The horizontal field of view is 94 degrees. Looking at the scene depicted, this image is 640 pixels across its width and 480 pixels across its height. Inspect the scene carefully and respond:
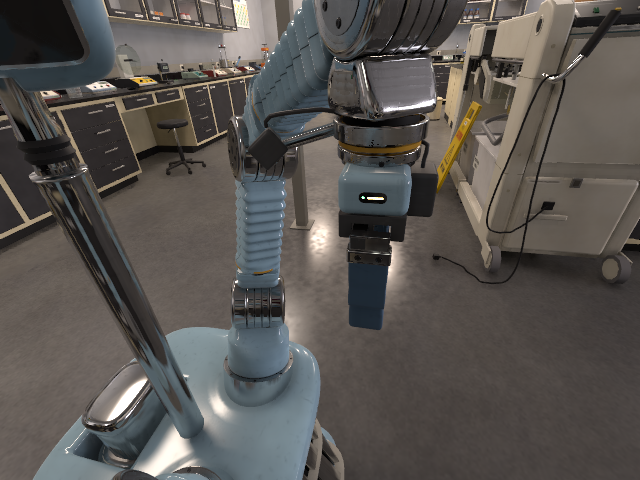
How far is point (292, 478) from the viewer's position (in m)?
0.532

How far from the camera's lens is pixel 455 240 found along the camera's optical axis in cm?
204.4

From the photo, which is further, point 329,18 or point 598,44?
point 598,44

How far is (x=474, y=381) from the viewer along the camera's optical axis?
1176mm

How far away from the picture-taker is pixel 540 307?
1492mm

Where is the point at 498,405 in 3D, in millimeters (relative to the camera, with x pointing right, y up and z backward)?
(655, -608, -1094)

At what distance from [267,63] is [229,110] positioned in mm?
5256

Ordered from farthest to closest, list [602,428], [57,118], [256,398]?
[57,118], [602,428], [256,398]

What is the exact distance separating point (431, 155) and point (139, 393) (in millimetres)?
3819

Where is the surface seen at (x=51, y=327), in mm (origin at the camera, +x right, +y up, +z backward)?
(-1368, -446, -1517)

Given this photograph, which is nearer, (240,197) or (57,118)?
(240,197)

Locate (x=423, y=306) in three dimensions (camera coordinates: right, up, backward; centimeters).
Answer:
(53.2, -34.2, -153.1)

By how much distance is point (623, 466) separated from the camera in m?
0.921

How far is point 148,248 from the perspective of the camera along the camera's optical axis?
212.5 cm

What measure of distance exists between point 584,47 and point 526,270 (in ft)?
3.668

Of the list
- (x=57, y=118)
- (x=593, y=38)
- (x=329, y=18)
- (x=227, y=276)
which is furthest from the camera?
(x=57, y=118)

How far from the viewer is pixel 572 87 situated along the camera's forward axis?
4.188 feet

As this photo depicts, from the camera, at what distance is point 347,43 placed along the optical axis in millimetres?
176

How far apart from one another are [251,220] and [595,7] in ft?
5.381

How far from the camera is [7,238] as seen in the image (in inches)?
88.07

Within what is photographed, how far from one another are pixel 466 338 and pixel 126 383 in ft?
4.279

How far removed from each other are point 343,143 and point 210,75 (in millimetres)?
5605

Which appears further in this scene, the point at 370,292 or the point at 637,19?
the point at 637,19
